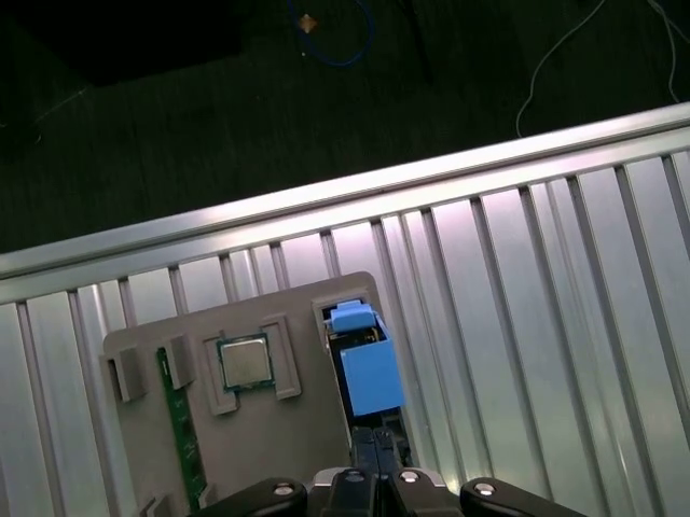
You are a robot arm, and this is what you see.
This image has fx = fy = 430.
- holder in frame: Yes.
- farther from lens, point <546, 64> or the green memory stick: Point <546, 64>.
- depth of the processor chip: 301 mm.
